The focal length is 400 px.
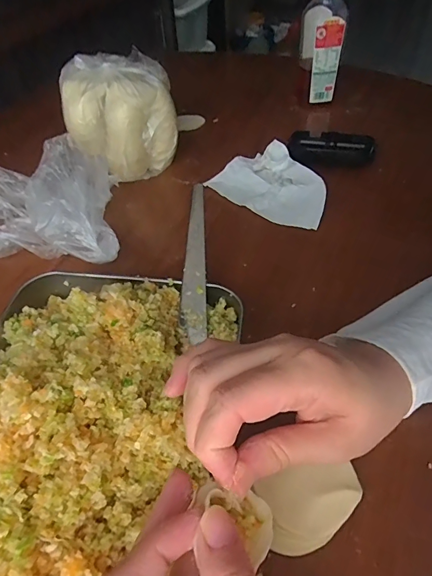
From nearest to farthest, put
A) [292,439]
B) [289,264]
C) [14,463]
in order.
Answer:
[292,439]
[14,463]
[289,264]

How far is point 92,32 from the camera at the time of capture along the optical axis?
106.4 centimetres

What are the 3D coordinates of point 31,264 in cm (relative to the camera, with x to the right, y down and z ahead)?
(-20.0, -2.5, 43.7)

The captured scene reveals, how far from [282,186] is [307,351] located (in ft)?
1.129

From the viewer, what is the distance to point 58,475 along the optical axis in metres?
0.224

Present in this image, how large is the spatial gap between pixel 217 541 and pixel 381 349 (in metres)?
0.147

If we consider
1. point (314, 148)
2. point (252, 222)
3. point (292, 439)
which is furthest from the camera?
point (314, 148)

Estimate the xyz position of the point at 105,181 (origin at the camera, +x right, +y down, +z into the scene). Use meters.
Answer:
(-0.119, -0.114, 0.434)

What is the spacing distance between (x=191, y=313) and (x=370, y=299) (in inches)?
6.76

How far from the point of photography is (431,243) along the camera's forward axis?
419 mm

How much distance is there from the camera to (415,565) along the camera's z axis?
9.44 inches

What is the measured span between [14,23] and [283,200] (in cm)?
75.9

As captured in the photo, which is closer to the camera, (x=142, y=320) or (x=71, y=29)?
(x=142, y=320)

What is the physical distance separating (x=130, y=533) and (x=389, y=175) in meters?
0.478

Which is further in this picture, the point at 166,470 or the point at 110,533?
the point at 166,470

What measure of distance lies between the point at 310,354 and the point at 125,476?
140 millimetres

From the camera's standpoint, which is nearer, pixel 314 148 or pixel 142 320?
pixel 142 320

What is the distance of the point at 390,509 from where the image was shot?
10.24 inches

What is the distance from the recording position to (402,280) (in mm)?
385

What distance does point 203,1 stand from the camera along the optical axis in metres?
1.554

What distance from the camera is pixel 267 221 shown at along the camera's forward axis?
1.513 feet

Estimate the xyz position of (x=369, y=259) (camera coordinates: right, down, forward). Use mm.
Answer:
(158, -30, 412)

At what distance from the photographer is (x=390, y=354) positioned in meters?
0.242
